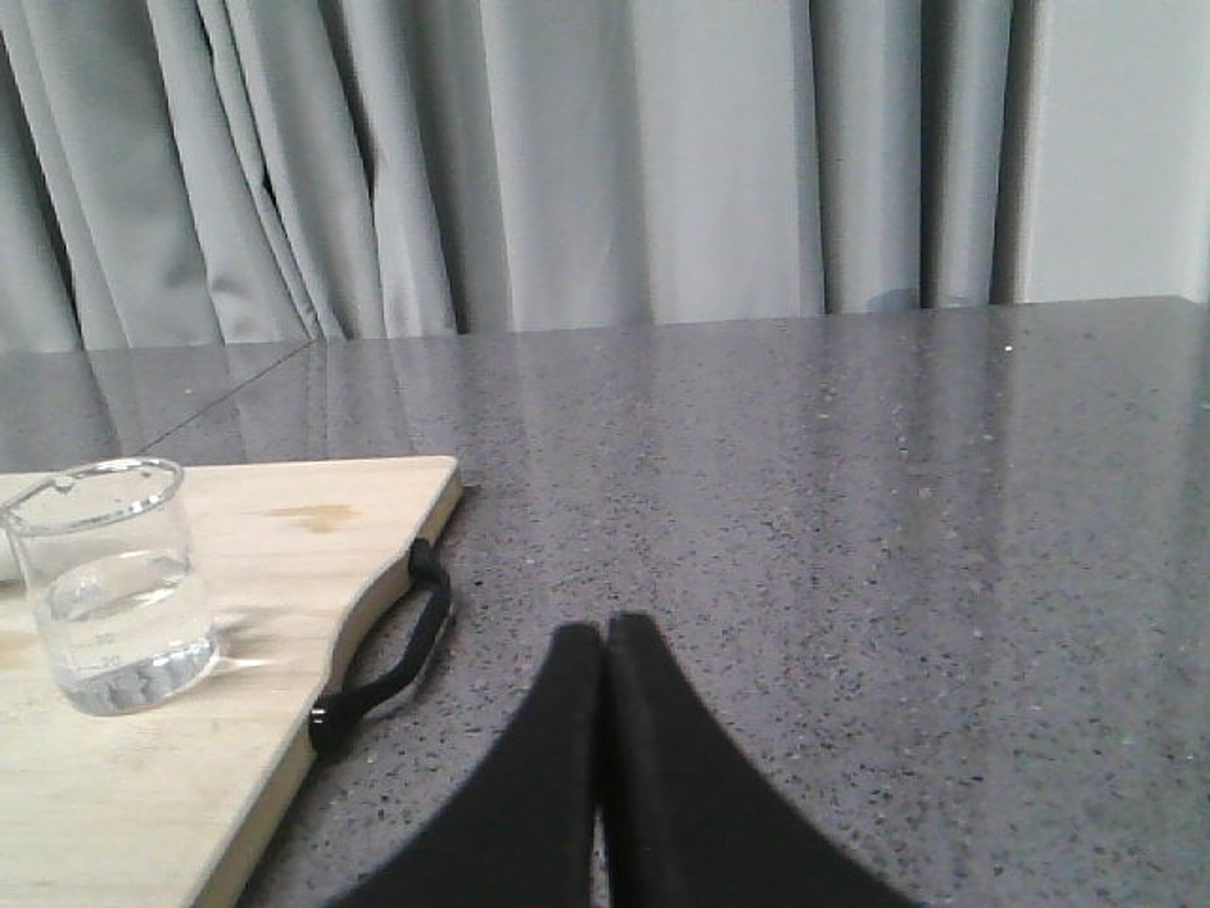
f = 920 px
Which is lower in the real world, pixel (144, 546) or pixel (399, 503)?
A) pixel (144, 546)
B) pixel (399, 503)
B
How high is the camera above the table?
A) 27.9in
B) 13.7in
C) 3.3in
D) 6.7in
D
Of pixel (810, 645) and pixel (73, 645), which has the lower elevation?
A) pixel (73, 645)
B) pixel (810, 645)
B
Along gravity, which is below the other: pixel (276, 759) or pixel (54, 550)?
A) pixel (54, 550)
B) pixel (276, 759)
B
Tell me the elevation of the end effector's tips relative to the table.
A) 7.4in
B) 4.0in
B
